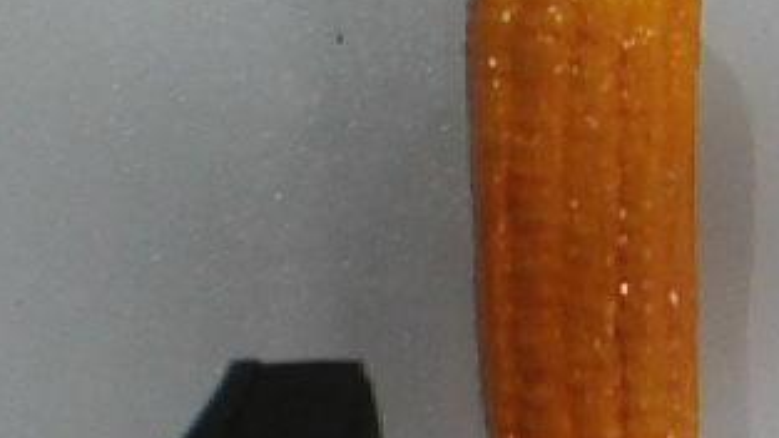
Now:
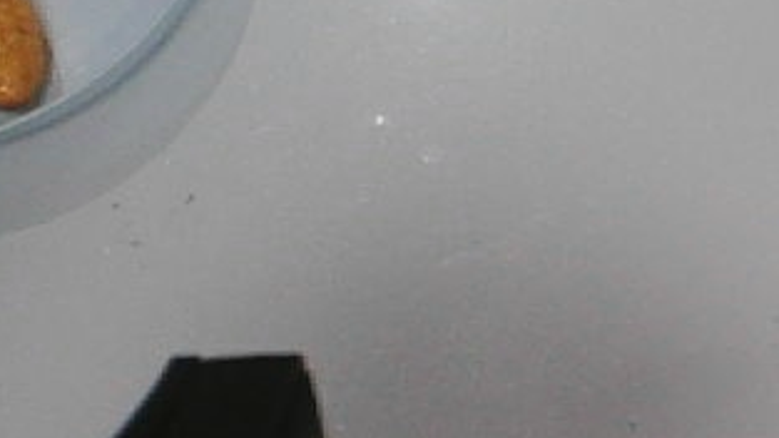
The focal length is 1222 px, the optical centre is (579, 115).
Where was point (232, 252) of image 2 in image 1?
out of view
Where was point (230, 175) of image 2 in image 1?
out of view
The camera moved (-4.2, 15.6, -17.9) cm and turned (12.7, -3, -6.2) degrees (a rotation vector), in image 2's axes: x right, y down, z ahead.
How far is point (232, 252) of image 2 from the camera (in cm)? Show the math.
In image 1: out of view, so can't triangulate
Depth ≈ 37.9 cm
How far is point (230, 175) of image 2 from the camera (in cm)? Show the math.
In image 1: out of view, so can't triangulate
Depth ≈ 39.0 cm
